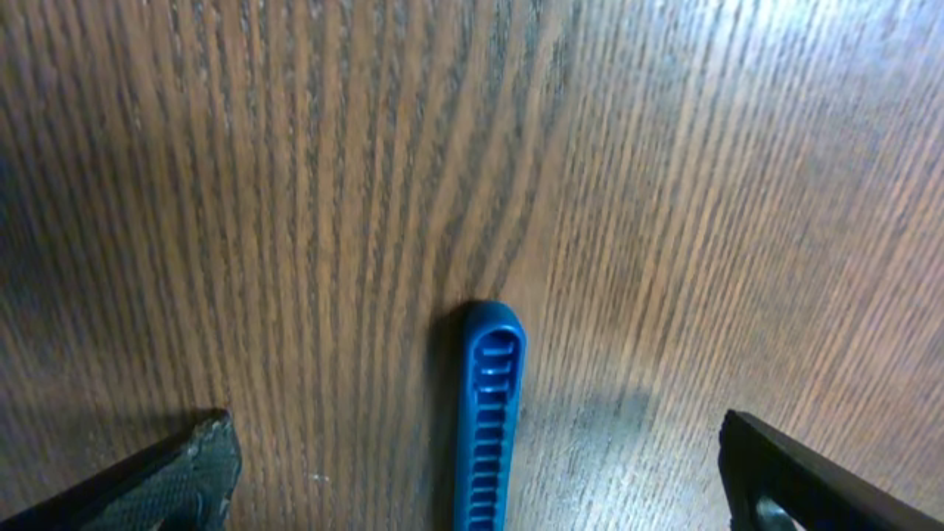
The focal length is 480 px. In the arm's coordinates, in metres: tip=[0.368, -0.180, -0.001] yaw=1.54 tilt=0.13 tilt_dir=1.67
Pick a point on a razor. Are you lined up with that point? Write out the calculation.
Razor: pixel (487, 413)
Spot straight below the gripper: (466, 439)
Error right in the picture ≈ 0.004 m
Error up in the picture ≈ 0.005 m
Picture right, in the arm's axes = (cos(yaw), sin(yaw)) = (cos(1.54), sin(1.54)) = (0.031, 1.000)
Picture up, in the arm's axes = (-sin(yaw), cos(yaw)) = (-1.000, 0.031)
Move = error right × picture right + error up × picture up = 0.004 × (0.031, 1.000) + 0.005 × (-1.000, 0.031) = (-0.005, 0.004) m
Goal = tip + move = (0.368, -0.180) + (-0.005, 0.004) = (0.363, -0.176) m
Distance to move = √((-0.005)² + 0.004²) = 0.006 m
Lined up (within 0.02 m)? 0.006 < 0.02, so yes
